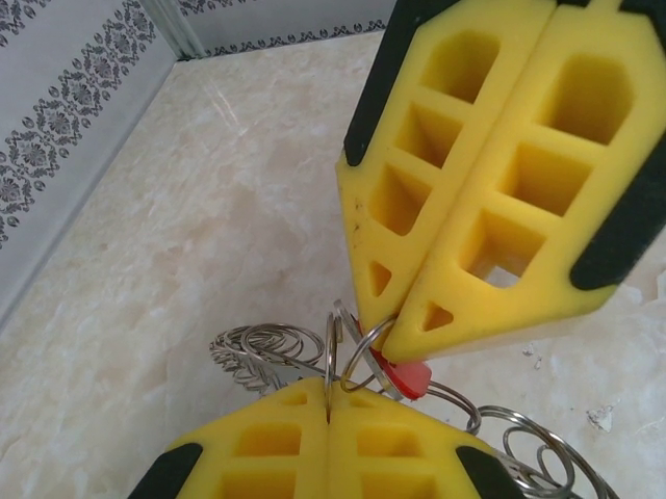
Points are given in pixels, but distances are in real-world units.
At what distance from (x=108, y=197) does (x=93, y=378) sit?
0.263 meters

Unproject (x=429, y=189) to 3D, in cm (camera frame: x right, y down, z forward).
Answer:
(1.8, -1.1, 7.0)

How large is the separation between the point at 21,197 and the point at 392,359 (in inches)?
24.30

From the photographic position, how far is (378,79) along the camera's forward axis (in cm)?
7.4

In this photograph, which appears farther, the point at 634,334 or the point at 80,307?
the point at 80,307

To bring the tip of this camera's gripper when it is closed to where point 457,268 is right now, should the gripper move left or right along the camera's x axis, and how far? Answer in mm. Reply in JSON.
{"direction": "right", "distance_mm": 20}

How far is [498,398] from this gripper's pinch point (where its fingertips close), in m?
0.228

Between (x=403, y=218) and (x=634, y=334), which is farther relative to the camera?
(x=634, y=334)

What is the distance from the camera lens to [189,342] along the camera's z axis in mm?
385

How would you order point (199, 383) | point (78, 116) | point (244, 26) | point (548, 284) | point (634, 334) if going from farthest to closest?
point (244, 26), point (78, 116), point (199, 383), point (634, 334), point (548, 284)

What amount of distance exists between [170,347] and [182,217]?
16.3cm

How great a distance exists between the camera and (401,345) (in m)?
0.074

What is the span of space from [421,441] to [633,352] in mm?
276

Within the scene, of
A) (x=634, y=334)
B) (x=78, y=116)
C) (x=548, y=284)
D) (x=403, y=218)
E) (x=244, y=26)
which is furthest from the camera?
(x=244, y=26)

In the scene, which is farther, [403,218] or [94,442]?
[94,442]

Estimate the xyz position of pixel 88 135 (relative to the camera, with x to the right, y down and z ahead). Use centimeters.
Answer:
(-35.5, -17.6, 60.7)

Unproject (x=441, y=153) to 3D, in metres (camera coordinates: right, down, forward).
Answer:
(0.022, -0.019, 0.078)

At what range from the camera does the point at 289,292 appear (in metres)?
0.379

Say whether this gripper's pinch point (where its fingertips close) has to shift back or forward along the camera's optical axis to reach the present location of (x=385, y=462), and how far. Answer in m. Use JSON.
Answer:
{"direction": "back", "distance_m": 0.034}

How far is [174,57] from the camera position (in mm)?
742

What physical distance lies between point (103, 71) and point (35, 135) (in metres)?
0.154

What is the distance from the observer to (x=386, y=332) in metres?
0.076

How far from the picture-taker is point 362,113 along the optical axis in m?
0.076

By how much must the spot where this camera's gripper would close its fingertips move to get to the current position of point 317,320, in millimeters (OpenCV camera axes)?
(-8, 24, 260)

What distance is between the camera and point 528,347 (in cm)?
28.9

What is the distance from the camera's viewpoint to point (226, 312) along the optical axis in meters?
0.390

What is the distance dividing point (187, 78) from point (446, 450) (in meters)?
0.720
